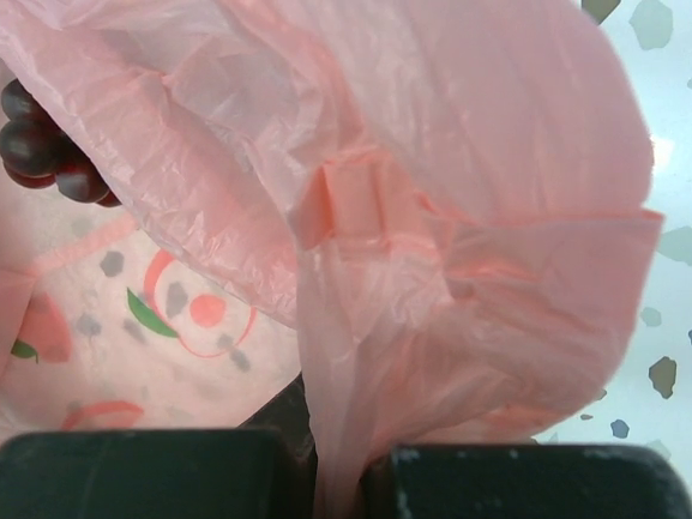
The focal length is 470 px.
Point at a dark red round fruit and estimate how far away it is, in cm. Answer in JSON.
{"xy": [29, 149], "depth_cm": 16.6}
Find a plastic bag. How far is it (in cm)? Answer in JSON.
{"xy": [413, 179], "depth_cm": 15.5}
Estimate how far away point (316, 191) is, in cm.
13.9
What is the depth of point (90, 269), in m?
0.252
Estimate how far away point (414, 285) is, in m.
0.137
